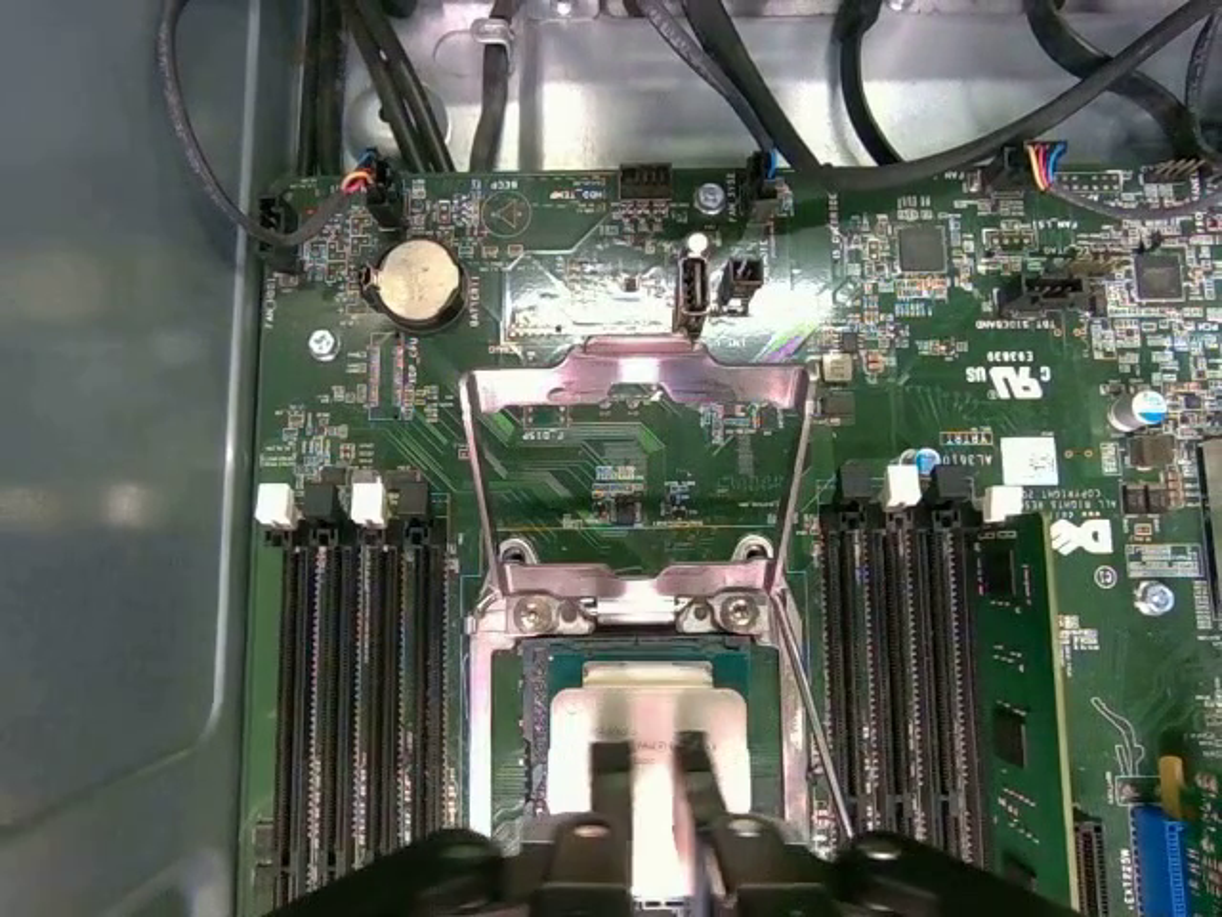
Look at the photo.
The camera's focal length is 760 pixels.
Width across the white sticker located at [1028, 457], please. Report lengths in m.
0.013 m
What's the range from the camera to the green motherboard in m?
0.183 m
